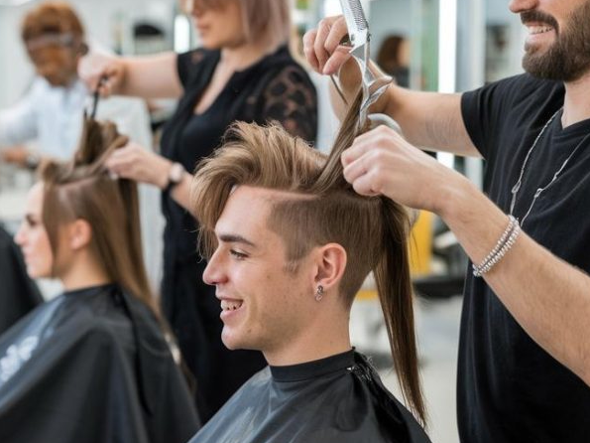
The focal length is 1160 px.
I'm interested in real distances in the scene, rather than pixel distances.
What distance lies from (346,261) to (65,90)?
8.39 feet

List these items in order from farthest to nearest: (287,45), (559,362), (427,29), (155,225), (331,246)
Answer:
(427,29)
(155,225)
(287,45)
(331,246)
(559,362)

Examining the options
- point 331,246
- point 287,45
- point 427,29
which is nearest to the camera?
point 331,246

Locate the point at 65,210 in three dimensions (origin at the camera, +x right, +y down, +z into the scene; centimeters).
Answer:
(-49, -2, 244)

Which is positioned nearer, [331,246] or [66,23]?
[331,246]

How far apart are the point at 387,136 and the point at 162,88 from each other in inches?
57.9

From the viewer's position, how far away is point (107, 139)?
2431 millimetres

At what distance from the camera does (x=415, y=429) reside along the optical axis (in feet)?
4.54

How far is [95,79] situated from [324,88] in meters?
1.13

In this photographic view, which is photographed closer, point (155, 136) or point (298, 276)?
point (298, 276)

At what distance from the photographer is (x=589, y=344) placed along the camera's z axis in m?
1.10

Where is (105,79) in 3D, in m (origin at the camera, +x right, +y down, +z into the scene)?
(-0.40, -0.30, 2.43)

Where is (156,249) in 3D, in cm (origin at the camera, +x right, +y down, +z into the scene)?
(-41, 8, 342)

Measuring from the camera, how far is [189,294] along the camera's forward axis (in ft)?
7.85

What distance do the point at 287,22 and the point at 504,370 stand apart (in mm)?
1233

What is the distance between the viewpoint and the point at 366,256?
58.2 inches

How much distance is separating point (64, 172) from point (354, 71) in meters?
1.09

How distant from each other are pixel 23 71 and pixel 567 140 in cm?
1275

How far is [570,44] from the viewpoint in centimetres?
128

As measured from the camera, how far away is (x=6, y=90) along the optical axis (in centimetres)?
1381

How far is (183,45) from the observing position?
9380mm

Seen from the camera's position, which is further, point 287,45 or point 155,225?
point 155,225

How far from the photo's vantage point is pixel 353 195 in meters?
1.45
